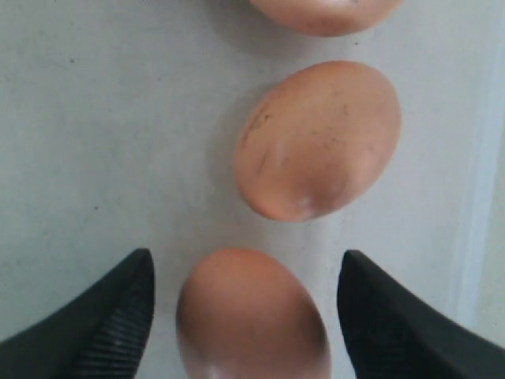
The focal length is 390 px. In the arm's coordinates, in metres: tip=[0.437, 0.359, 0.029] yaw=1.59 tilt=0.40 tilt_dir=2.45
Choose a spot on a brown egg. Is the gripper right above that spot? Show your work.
Brown egg: at (248, 317)
Spot straight below the gripper: (249, 277)
Gap right in the picture ≈ -0.006 m
Gap up in the picture ≈ -0.004 m
Picture right, in the arm's axes = (cos(yaw), sin(yaw)) = (cos(1.59), sin(1.59)) = (-0.019, 1.000)
Picture up, in the arm's axes = (-sin(yaw), cos(yaw)) = (-1.000, -0.019)
Move = gap right × picture right + gap up × picture up = -0.006 × (-0.019, 1.000) + (-0.004) × (-1.000, -0.019) = (0.004, -0.006) m
Target = tip + move = (0.437, 0.359) + (0.004, -0.006) = (0.441, 0.353) m
Distance to move = √(0.004² + (-0.006)²) = 0.007 m
Lined up (within 0.02 m)? 0.007 < 0.02, so yes
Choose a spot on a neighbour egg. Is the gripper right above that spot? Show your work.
Neighbour egg: at (319, 142)
Spot straight below the gripper: (249, 277)
Gap right in the picture ≈ 0.014 m
Gap up in the picture ≈ 0.042 m
Picture right, in the arm's axes = (cos(yaw), sin(yaw)) = (cos(1.59), sin(1.59)) = (-0.019, 1.000)
Picture up, in the arm's axes = (-sin(yaw), cos(yaw)) = (-1.000, -0.019)
Move = gap right × picture right + gap up × picture up = 0.014 × (-0.019, 1.000) + 0.042 × (-1.000, -0.019) = (-0.042, 0.013) m
Target = tip + move = (0.437, 0.359) + (-0.042, 0.013) = (0.395, 0.372) m
Distance to move = √((-0.042)² + 0.013²) = 0.044 m
Lined up (within 0.02 m)? 0.044 ≥ 0.02, so no
